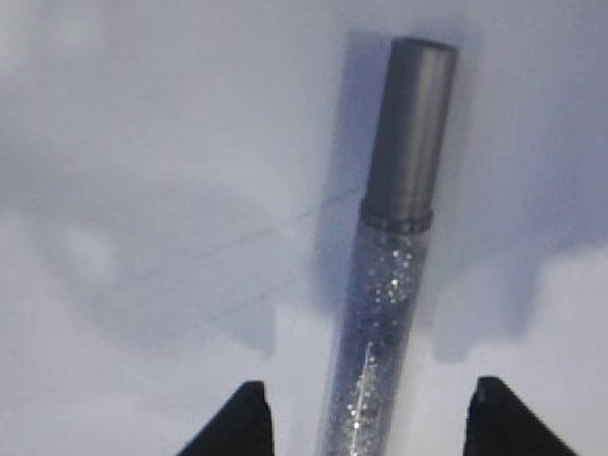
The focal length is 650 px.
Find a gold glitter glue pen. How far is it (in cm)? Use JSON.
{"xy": [391, 239], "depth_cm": 12.3}
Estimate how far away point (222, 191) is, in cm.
13.4
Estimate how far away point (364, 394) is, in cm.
13.9
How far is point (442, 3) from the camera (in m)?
0.115
